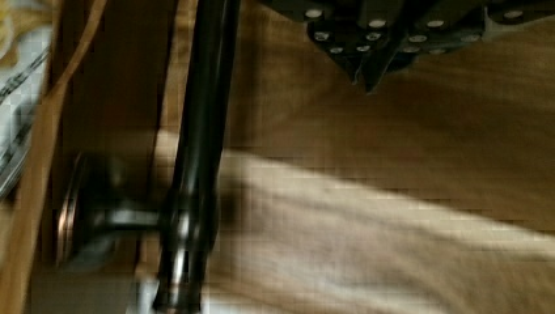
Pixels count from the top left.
Along the viewing direction, how far away is the bar at column 196, row 162?
A. 0.119m
B. 0.196m
C. 0.322m
Answer: B.
What's the distance from my viewpoint to point column 261, row 75?
A. 0.155m
B. 0.272m
Answer: B.
i need the depth for point column 369, row 105
A. 0.969m
B. 0.261m
C. 0.503m
Answer: B.
Say whether point column 338, row 291 sits closer to the lens than point column 63, row 170 does.
A. No
B. Yes
Answer: A.
What's the distance from my viewpoint to point column 272, row 295?
A. 0.248m
B. 0.132m
C. 0.070m
D. 0.037m
Answer: A.
distance camera point column 270, row 186
A. 0.449m
B. 0.259m
Answer: B.
In this photo, does point column 291, row 177 lie less than 0.5m from the point the shot was taken from?
A. Yes
B. No
Answer: A.
